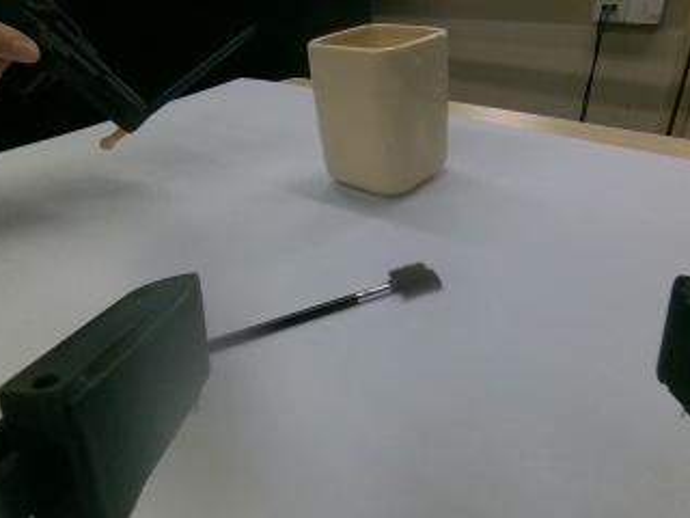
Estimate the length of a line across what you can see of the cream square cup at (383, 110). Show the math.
True size ≈ 9.7 cm
Edges: (318, 110), (447, 110)
Apparent size = 447 - 318 = 129 px
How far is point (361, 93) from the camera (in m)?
0.319
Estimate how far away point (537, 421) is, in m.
0.197
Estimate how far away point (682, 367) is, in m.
0.079
